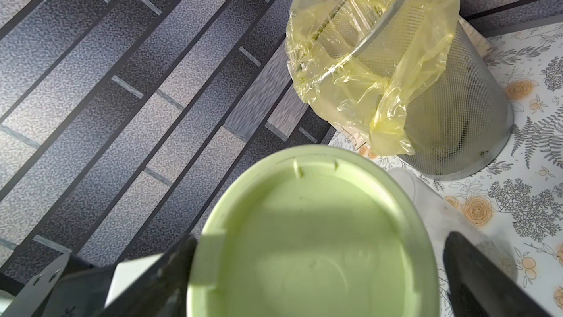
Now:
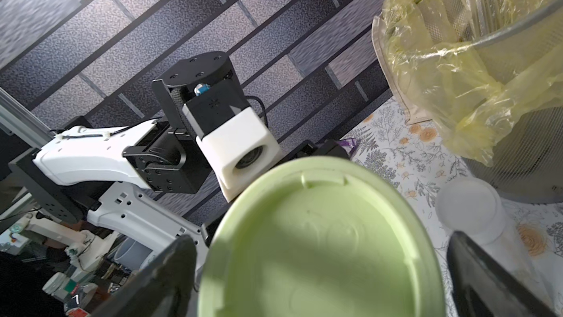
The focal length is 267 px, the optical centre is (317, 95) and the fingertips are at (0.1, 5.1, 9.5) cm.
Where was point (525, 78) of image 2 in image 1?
[401, 67]
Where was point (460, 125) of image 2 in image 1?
[371, 126]
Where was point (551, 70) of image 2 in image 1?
[418, 53]
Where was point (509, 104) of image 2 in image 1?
[396, 91]
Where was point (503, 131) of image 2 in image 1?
[402, 117]
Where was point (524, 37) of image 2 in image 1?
[387, 34]
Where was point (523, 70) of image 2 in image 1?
[400, 61]
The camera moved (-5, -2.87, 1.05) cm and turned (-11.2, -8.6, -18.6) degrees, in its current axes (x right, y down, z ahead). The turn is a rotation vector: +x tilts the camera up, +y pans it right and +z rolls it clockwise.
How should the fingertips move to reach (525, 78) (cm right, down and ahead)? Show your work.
Match in image 1: (401, 67)
Lens distortion: small
Without the rotation = (401, 67) rotated by (11.2, 8.6, 18.6) degrees = (465, 48)
Parallax in x = 465 − 525 = -60 px
Pixels from centre = 465 − 317 = 148 px
Depth = (focal length × move right − pixels from centre × move ahead) ÷ parallax = (267 × (-5) − 148 × 1.05) ÷ (-60) = (-1335 − 155.4) ÷ (-60) = -1490.4 ÷ (-60) = 24.8 cm
Right of the camera = (x − centre x) × depth ÷ focal length = (525 − 317) × 24.8 ÷ 267 = 19.3 cm
Down from the camera = (y − centre y) × depth ÷ focal length = (78 − 95) × 24.8 ÷ 267 = -1.6 cm
Offset = (right, down, depth) − fingertips = (19.3, -1.6, 24.8) − (0.1, 5.1, 9.5) = (19.2, -6.7, 15.3) cm
Between the fingers? no
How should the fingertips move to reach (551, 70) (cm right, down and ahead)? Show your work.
Match in image 1: (418, 53)
Lens distortion: small
Without the rotation = (418, 53) rotated by (11.2, 8.6, 18.6) degrees = (490, 39)
Parallax in x = 490 − 551 = -61 px
Pixels from centre = 490 − 317 = 173 px
Depth = (focal length × move right − pixels from centre × move ahead) ÷ parallax = (267 × (-5) − 173 × 1.05) ÷ (-61) = (-1335 − 181.65) ÷ (-61) = -1516.65 ÷ (-61) = 24.9 cm
Right of the camera = (x − centre x) × depth ÷ focal length = (551 − 317) × 24.9 ÷ 267 = 21.8 cm
Down from the camera = (y − centre y) × depth ÷ focal length = (70 − 95) × 24.9 ÷ 267 = -2.3 cm
Offset = (right, down, depth) − fingertips = (21.8, -2.3, 24.9) − (0.1, 5.1, 9.5) = (21.7, -7.4, 15.4) cm
Between the fingers? no
